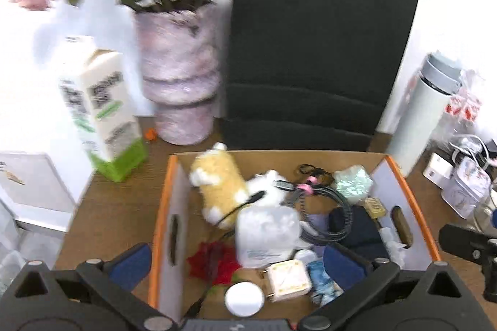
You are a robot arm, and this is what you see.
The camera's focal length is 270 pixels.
Q1. To describe the yellow plush toy compared to the purple vase in real life, which word is accurate, bigger or smaller?
A1. smaller

Q2. If both were equally far from the lens, would the purple vase block less of the view behind it than the yellow plush toy?
A2. no

Q3. Which of the yellow plush toy or the purple vase has the larger y coordinate if y increases upward in the image?
A3. the purple vase

